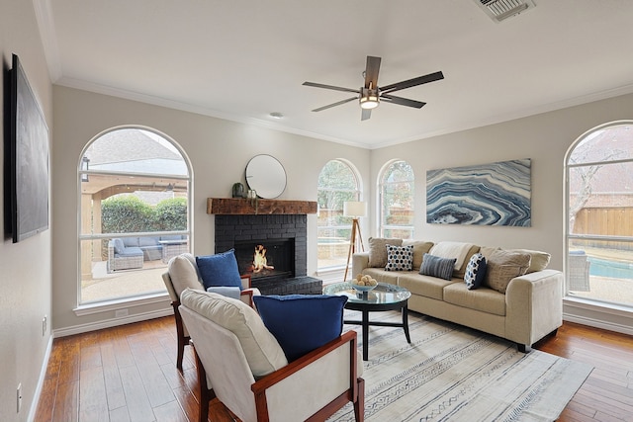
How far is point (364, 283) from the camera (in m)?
3.21
